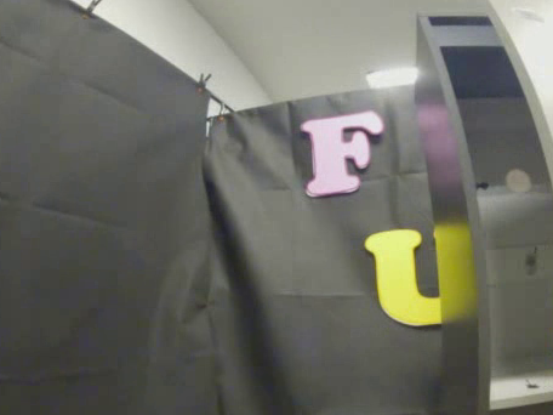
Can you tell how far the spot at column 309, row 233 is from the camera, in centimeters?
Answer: 119.6
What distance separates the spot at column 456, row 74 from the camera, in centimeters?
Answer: 66.1
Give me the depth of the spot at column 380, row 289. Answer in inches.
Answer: 40.3
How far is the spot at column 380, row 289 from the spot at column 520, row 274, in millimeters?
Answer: 445
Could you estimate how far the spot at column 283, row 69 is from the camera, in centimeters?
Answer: 328.8
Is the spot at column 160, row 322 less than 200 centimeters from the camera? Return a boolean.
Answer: true
